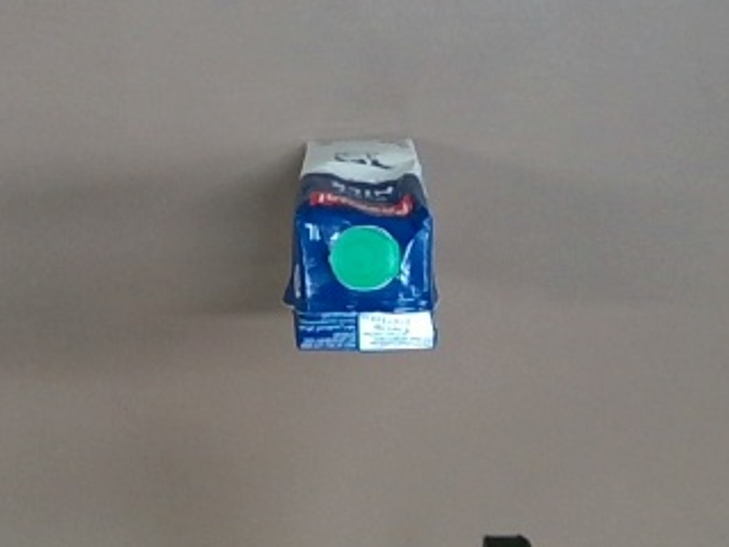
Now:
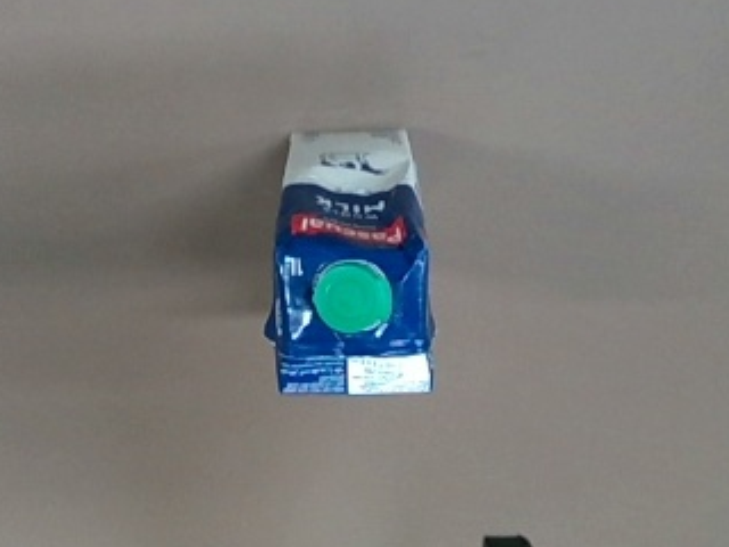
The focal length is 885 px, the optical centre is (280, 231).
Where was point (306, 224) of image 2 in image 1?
[323, 198]
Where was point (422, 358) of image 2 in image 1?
[426, 317]
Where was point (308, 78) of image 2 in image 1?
[323, 92]
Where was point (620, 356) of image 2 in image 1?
[613, 358]
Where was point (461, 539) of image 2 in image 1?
[463, 541]
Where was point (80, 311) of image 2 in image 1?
[107, 308]
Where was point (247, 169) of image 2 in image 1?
[265, 175]
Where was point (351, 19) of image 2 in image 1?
[363, 38]
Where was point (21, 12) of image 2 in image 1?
[65, 29]
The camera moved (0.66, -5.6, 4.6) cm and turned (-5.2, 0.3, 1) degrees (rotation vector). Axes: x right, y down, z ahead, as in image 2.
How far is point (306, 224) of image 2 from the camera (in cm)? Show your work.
Match in image 1: (323, 198)
Lens distortion: small
Corrected for the turn = (323, 198) rotated by (5.2, -0.3, -1) degrees = (317, 116)
Shift in y = 116 - 224 = -108 px
Pixels from centre = 116 - 231 = -115 px
Depth = (focal length * move down - pixels from centre * move ahead) / shift = (885 * (-5.6) - (-115) * 4.6) / (-108) = (-4956 - (-529)) / (-108) = -4427 / (-108) = 41.0 cm
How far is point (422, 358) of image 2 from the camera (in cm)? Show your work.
Match in image 1: (426, 317)
Lens distortion: small
Corrected for the turn = (426, 317) rotated by (5.2, -0.3, -1) degrees = (421, 234)
Shift in y = 234 - 358 = -124 px
Pixels from centre = 234 - 231 = 3 px
Depth = (focal length * move down - pixels from centre * move ahead) / shift = (885 * (-5.6) - 3 * 4.6) / (-124) = (-4956 - 13.8) / (-124) = -4969.8 / (-124) = 40.1 cm
